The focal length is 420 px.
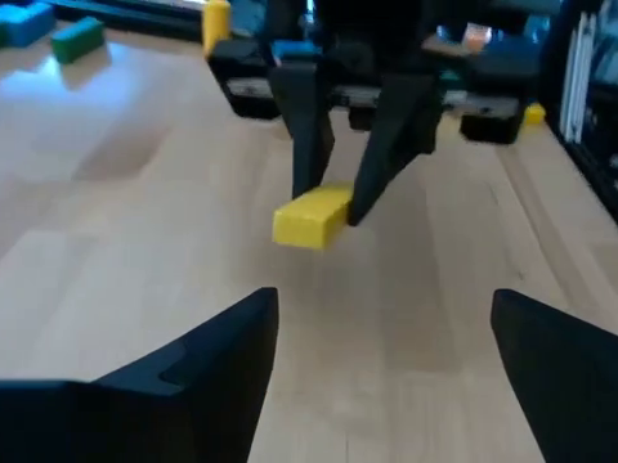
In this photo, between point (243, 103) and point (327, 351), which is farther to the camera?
point (243, 103)

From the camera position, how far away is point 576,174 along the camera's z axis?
0.415m

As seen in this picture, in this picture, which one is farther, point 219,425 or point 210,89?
point 210,89

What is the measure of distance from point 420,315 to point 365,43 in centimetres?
16.5

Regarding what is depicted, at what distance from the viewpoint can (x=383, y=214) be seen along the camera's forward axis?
0.331m

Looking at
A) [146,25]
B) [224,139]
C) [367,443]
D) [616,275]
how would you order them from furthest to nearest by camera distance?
[146,25] → [224,139] → [616,275] → [367,443]

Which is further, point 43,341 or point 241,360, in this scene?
point 43,341

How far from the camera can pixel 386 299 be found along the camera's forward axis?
0.879 ft

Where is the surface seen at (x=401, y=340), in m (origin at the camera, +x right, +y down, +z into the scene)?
(0.056, 0.065, 0.247)

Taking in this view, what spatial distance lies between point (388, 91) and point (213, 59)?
0.109 m

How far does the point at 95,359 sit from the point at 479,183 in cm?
33.3

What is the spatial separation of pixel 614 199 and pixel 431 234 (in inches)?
8.45

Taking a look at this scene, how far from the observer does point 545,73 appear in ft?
1.688

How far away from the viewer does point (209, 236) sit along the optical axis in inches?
11.53

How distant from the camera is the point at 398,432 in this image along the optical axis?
20.6 cm

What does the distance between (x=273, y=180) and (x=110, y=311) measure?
0.523 ft

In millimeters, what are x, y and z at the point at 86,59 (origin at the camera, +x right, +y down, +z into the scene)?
(-239, -185, 465)

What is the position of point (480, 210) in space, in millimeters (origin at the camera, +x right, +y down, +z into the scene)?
(149, -18, 350)

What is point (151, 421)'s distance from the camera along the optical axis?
5.0 cm

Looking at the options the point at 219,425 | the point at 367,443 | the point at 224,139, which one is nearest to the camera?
the point at 219,425

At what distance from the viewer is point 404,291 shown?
27.5 cm

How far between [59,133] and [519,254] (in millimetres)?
388

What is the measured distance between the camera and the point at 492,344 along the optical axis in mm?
251
